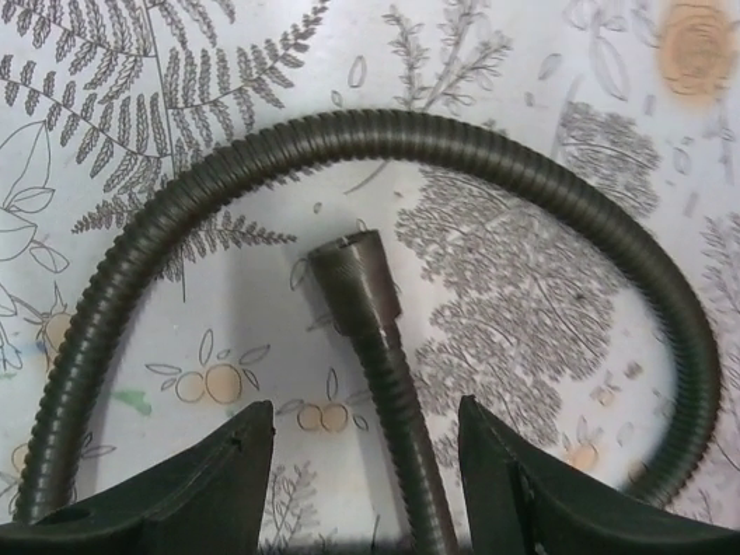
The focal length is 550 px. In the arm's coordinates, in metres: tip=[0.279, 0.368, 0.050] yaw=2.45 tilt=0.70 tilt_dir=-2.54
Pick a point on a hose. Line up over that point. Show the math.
Hose: at (324, 139)
Where the gripper would land: (346, 383)
Offset right in the image ≈ -0.008 m
Offset up in the image ≈ 0.072 m
Image right, in the arm's axes = (cos(yaw), sin(yaw)) = (cos(2.45), sin(2.45)) = (-0.770, 0.638)
Image up, in the arm's axes = (-sin(yaw), cos(yaw)) = (-0.638, -0.770)
Move = offset right × image right + offset up × image up = -0.008 × (-0.770, 0.638) + 0.072 × (-0.638, -0.770) = (-0.040, -0.061) m
Goal = tip + move = (0.279, 0.368) + (-0.040, -0.061) = (0.239, 0.307) m
Distance to move = √((-0.040)² + (-0.061)²) = 0.073 m
Lined up already (within 0.02 m)? 0.073 ≥ 0.02, so no
